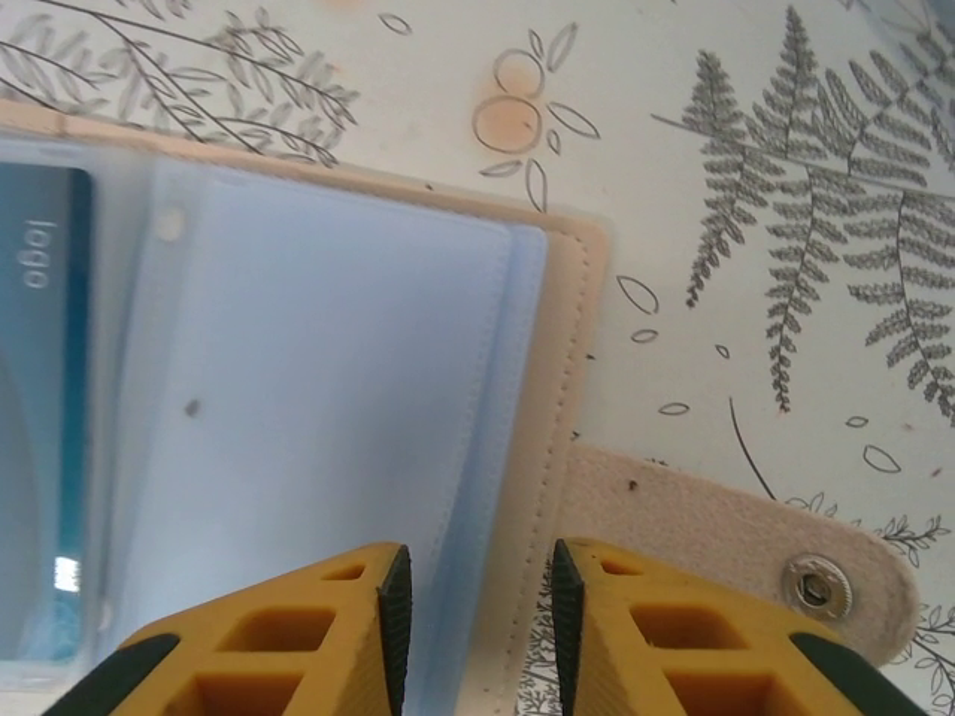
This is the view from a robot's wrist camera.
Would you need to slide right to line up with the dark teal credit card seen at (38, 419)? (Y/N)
N
